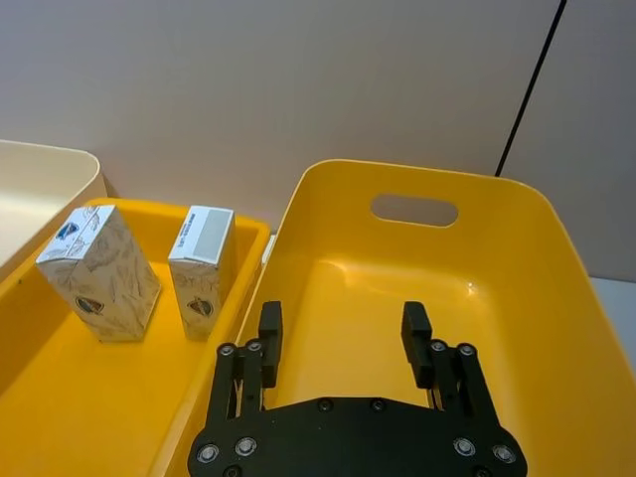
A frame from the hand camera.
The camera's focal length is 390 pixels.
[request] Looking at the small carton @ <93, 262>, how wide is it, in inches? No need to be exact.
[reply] about 3 in
